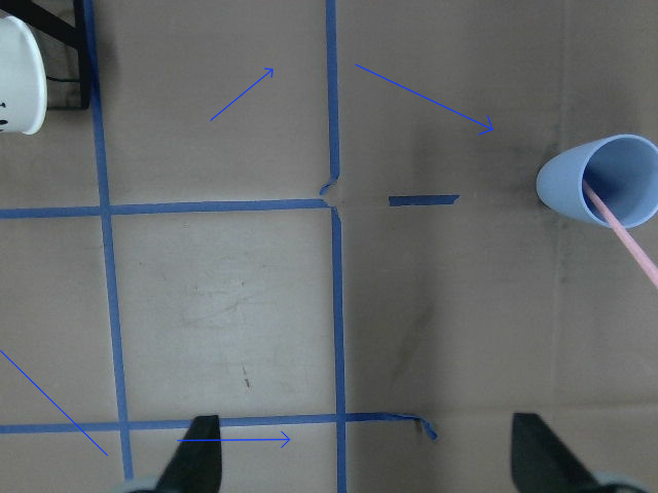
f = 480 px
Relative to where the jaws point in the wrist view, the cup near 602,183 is 0.089 m up.
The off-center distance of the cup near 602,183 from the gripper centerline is 0.257 m right.
